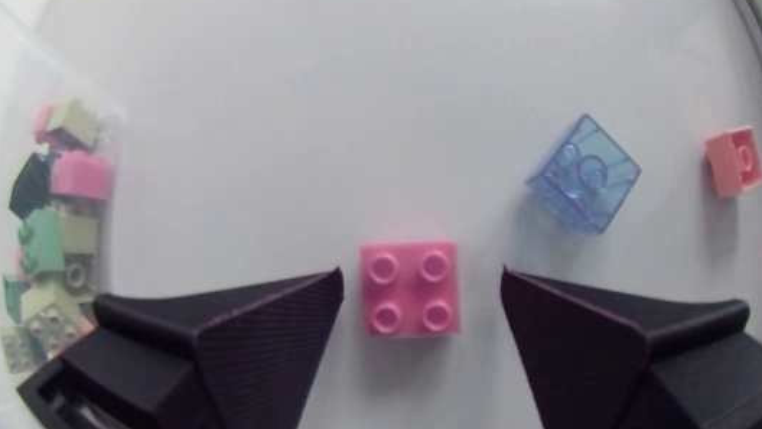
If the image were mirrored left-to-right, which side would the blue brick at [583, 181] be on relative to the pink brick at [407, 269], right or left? left
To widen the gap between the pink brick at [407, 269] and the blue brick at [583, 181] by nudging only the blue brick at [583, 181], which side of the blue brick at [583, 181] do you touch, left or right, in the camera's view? left
